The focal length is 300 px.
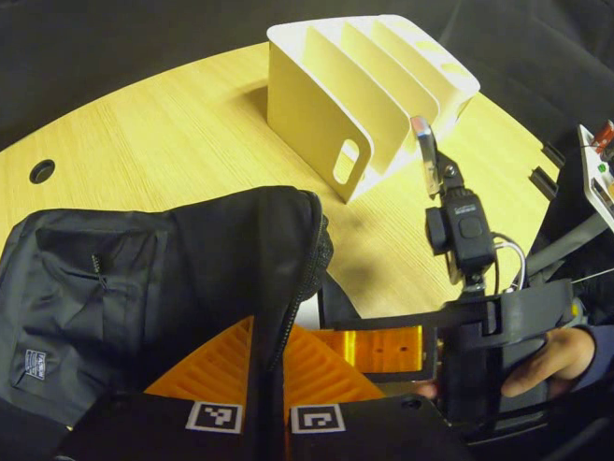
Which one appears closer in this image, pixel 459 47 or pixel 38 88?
pixel 38 88

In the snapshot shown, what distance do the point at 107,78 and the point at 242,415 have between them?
0.579 meters

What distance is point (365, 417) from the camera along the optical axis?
0.065m

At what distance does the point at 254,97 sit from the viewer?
1.506 feet

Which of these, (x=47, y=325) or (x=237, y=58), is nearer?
(x=47, y=325)

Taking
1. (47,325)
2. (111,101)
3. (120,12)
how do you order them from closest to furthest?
(47,325), (120,12), (111,101)

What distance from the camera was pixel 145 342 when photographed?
0.226 meters

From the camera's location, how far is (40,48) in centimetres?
23.0

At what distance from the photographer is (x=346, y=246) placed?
385 millimetres

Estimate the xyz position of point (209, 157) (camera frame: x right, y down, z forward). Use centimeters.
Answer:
(-13.7, -11.7, 39.7)

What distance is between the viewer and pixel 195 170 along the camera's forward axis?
15.08 inches

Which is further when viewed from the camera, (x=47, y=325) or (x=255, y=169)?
(x=255, y=169)

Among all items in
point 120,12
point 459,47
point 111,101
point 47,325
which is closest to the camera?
point 47,325

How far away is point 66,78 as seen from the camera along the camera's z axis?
12.38 inches

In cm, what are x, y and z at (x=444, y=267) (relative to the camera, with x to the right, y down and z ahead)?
(19.3, 6.2, 38.6)

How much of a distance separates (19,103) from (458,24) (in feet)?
3.377

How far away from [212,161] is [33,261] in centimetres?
28.4

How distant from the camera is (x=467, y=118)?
1.758 ft

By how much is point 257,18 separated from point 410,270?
596 mm

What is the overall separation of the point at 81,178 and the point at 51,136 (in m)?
0.147

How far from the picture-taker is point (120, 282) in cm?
24.3

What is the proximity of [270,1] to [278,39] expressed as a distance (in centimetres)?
26.0

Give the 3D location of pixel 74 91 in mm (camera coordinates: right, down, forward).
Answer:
(-399, -271, 347)
